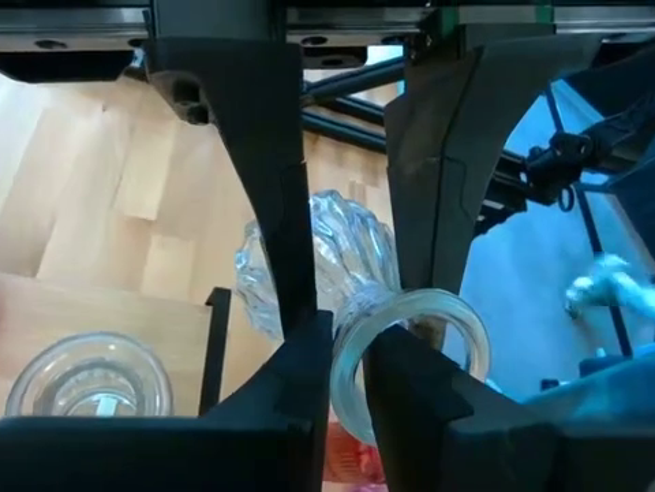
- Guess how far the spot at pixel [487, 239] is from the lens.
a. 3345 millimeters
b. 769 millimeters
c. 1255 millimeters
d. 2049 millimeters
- d.
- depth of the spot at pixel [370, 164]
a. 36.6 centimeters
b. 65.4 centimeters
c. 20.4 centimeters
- b.
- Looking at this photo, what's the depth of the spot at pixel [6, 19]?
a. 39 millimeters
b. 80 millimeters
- b.
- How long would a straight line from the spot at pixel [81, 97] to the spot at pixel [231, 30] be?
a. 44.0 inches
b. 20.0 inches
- b.
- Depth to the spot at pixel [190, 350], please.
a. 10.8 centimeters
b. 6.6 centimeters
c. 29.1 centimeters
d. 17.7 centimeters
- c.
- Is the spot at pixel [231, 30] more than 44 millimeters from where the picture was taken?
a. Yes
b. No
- a.
